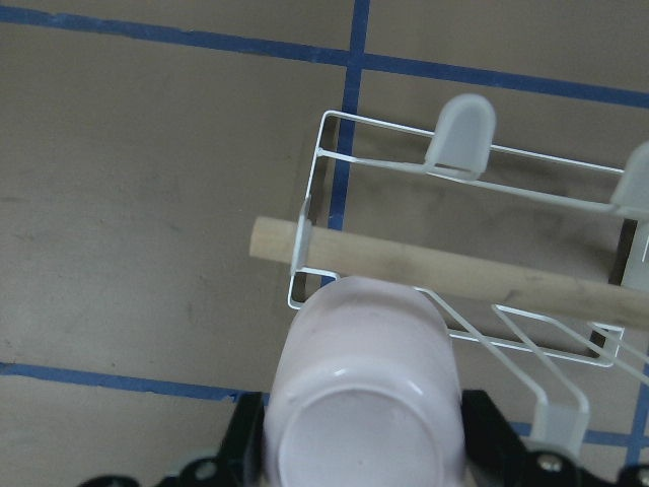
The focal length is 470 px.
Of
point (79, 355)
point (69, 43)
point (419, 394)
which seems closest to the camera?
point (419, 394)

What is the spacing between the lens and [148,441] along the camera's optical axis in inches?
13.31

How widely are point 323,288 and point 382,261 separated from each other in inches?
1.99

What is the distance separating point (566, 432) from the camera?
0.575ft

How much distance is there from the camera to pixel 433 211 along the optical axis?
32.0 centimetres

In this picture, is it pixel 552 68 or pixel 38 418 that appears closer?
pixel 552 68

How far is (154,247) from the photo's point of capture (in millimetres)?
321

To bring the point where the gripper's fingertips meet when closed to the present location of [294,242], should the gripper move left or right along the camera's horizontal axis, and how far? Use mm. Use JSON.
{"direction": "left", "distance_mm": 22}

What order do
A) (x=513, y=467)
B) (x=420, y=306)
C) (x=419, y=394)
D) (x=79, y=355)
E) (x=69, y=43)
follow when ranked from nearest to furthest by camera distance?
(x=513, y=467)
(x=419, y=394)
(x=420, y=306)
(x=69, y=43)
(x=79, y=355)

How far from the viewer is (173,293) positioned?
325 millimetres

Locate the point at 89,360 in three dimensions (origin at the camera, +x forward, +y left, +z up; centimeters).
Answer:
(33.0, 17.0, -8.5)

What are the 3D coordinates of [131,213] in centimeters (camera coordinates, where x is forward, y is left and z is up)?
(31.8, 13.5, 1.8)

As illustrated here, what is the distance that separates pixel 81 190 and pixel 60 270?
0.06m

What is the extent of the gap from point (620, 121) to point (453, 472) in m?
0.28

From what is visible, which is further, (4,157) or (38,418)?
(38,418)

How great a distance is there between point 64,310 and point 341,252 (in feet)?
0.87

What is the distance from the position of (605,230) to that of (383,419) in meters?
0.26

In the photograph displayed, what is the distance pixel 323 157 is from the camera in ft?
1.03

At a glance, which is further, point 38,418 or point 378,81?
point 38,418

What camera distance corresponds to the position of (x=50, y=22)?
302mm

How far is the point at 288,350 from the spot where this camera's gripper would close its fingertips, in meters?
0.03

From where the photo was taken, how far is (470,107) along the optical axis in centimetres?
15.7

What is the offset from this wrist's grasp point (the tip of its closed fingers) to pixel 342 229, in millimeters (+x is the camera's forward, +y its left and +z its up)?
(160, 3, 67)

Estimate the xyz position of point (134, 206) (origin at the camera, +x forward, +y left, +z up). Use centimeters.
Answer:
(31.8, 13.3, 2.3)

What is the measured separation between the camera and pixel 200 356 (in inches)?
13.03

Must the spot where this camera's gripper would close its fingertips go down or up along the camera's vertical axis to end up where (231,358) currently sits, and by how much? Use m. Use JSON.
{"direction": "down", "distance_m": 0.024}

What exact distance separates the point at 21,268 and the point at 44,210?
0.04m
